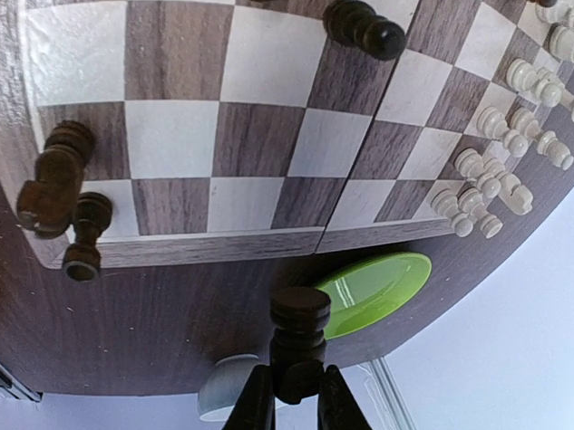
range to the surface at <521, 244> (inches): 16.7
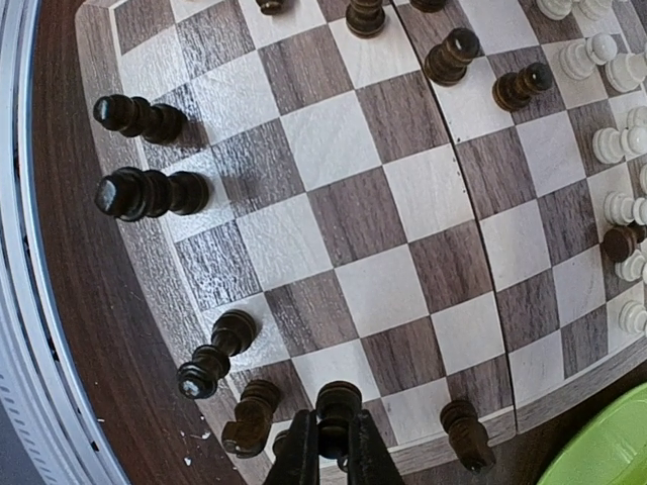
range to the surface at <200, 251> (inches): 5.2
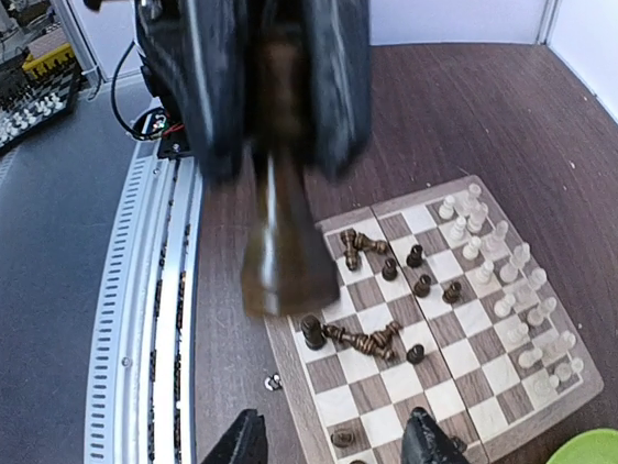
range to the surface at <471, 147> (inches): 18.9
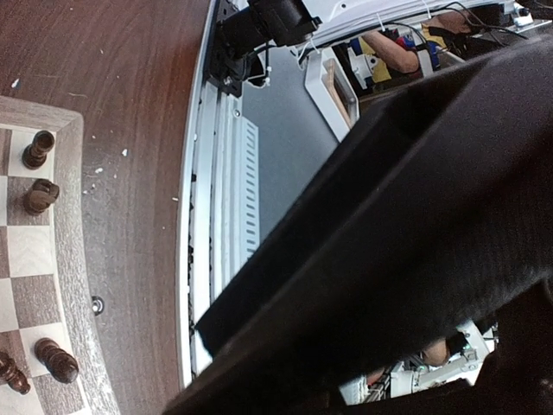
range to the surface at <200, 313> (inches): 10.8
